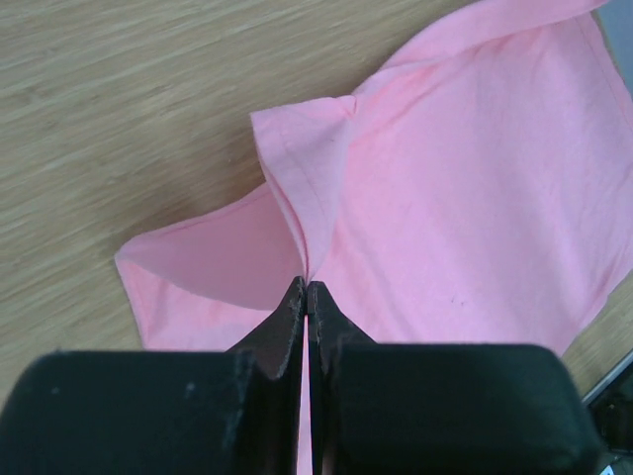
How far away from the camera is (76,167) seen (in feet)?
0.974

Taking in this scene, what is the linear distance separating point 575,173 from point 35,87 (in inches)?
21.76

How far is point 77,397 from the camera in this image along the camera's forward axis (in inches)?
1.22

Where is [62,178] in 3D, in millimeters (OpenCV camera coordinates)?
(-195, -47, 294)

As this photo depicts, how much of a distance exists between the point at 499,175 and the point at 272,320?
1.313 ft

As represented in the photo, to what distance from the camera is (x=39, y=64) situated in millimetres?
291

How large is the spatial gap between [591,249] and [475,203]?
18.3 cm

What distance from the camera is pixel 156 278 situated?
31.0cm

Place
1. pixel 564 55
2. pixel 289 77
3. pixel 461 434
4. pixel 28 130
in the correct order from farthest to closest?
pixel 564 55, pixel 289 77, pixel 28 130, pixel 461 434

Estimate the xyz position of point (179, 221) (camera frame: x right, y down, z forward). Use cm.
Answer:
(-11.4, -1.5, 32.0)

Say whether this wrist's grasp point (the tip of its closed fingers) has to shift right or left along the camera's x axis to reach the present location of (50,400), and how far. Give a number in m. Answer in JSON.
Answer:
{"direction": "left", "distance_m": 0.018}

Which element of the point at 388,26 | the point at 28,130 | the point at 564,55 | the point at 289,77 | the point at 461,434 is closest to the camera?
the point at 461,434

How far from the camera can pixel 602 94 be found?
48.0cm

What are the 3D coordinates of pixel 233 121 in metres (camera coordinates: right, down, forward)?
(-0.072, -0.103, 0.336)

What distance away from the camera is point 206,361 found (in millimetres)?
33

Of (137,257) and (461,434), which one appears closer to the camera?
(461,434)

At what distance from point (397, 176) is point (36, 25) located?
0.322 metres

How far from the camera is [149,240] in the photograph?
308mm

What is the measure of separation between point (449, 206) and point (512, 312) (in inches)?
5.61

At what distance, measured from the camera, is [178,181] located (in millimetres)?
321

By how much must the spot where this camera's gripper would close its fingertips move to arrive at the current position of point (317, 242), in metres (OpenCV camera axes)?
(0.004, -0.017, 0.039)

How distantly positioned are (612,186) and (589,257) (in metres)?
0.098

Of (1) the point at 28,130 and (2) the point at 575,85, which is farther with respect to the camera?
(2) the point at 575,85

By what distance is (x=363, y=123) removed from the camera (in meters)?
0.368

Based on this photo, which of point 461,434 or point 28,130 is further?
point 28,130

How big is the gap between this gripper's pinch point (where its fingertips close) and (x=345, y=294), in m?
0.219

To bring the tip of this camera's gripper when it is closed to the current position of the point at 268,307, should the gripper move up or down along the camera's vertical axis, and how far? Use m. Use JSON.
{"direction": "down", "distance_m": 0.037}
